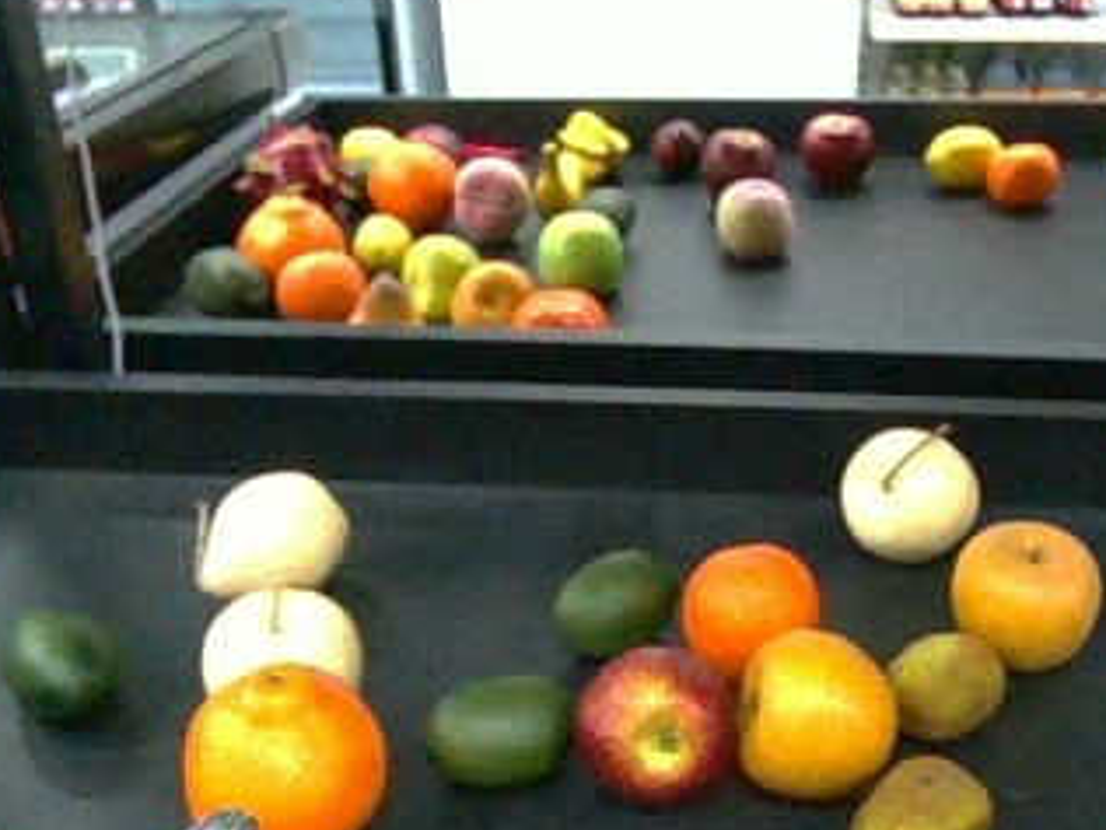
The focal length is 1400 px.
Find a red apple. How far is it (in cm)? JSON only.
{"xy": [656, 719], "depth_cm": 69.0}
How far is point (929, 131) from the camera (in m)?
1.79
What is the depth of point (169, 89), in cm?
162.2
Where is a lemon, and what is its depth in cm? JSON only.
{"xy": [810, 712], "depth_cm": 69.3}
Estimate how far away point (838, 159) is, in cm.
166.5
